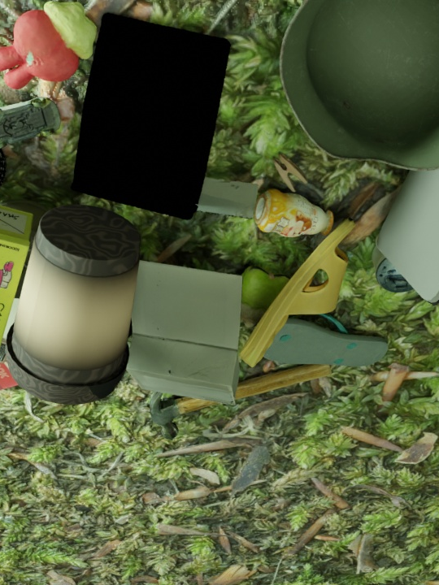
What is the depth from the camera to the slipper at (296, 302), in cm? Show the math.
Edge pixels: (354, 226), (239, 358)
Actual size across the view: about 25.7 cm
Size in pixels = sqrt((354 - 239)^2 + (358 - 226)^2) = 175 px
Focal length: about 750 px
Distance = focal length * actual size / size in pixels = 750 * 25.7 / 175 = 110.1 cm
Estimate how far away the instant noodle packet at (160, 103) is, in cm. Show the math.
Edge pixels: (171, 27), (130, 206)
Actual size across the view: about 23.0 cm
Size in pixels = sqrt((171 - 130)^2 + (206 - 27)^2) = 184 px
Distance = focal length * actual size / size in pixels = 750 * 23.0 / 184 = 93.8 cm
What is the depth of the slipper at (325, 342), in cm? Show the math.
Edge pixels: (273, 340), (387, 344)
Actual size across the view: about 19.1 cm
Size in pixels = sqrt((387 - 273)^2 + (344 - 340)^2) = 114 px
Distance = focal length * actual size / size in pixels = 750 * 19.1 / 114 = 125.7 cm
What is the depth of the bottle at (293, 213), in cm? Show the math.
Edge pixels: (255, 207), (333, 223)
Actual size across the view: about 11.5 cm
Size in pixels = sqrt((333 - 255)^2 + (223 - 207)^2) = 80 px
Distance = focal length * actual size / size in pixels = 750 * 11.5 / 80 = 107.8 cm
